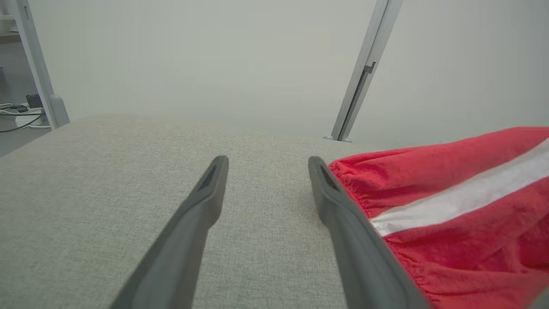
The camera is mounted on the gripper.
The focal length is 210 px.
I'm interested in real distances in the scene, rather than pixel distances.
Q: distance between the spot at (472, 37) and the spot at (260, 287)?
Roughly 84.3 cm.

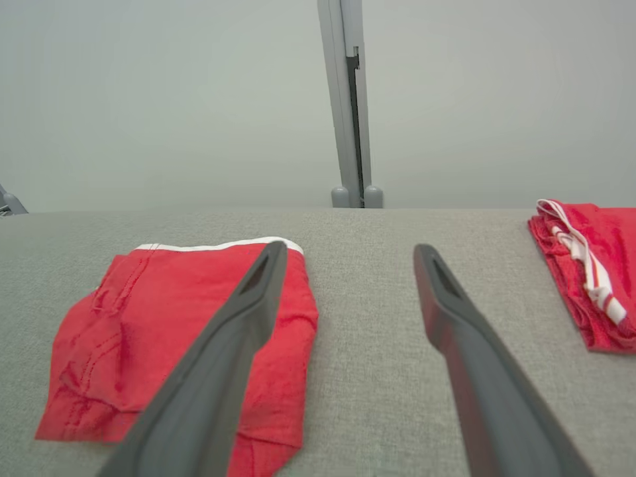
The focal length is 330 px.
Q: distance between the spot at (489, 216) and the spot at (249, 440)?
Roughly 31.6 cm.

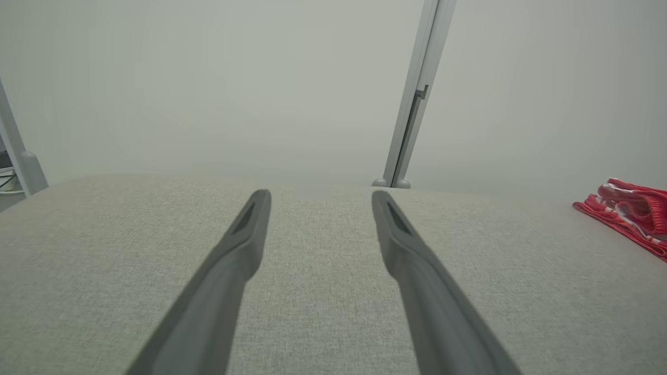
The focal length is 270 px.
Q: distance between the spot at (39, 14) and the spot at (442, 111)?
Roughly 96.2 cm.

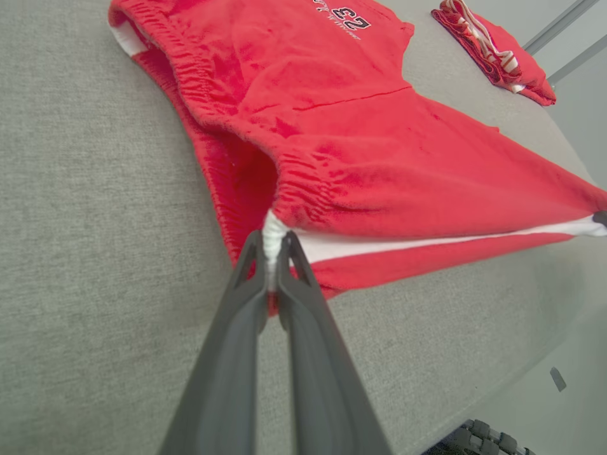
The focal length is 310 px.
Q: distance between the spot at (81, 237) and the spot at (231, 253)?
Roughly 6.8 cm.

